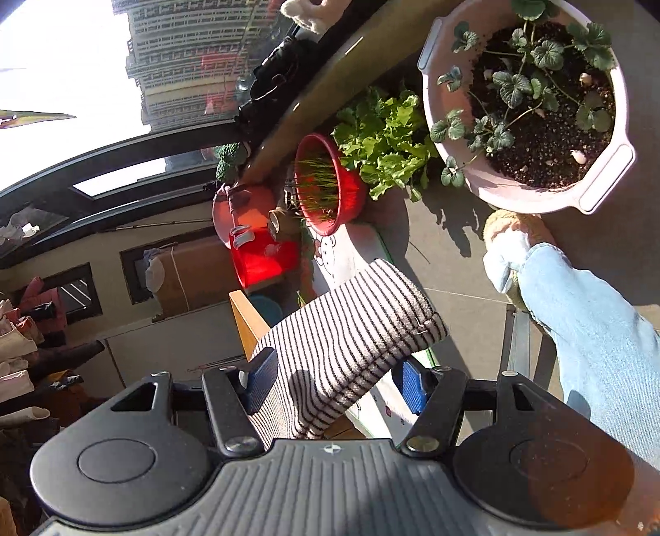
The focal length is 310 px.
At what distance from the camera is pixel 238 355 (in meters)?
2.47

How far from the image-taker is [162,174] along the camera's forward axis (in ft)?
4.97

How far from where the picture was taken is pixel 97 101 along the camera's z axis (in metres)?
0.59

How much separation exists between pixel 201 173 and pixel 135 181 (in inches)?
16.31

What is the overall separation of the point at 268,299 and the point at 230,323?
409 mm

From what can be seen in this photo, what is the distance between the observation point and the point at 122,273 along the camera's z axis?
6.882 ft

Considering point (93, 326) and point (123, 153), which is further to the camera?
point (93, 326)

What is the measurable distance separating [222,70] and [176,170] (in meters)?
0.99

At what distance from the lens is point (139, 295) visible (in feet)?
7.12

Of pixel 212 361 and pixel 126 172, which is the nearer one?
pixel 126 172

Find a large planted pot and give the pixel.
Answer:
(528, 103)

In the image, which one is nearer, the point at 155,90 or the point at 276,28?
the point at 276,28

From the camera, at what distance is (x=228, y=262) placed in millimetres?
2177

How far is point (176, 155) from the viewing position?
4.345 ft

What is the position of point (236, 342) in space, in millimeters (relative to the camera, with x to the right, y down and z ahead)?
(-794, 502, 2462)

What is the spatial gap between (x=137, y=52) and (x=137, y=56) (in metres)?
0.02

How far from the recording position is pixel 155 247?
2.19 meters

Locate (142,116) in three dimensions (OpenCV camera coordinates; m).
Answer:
(-0.652, -0.571, 0.795)
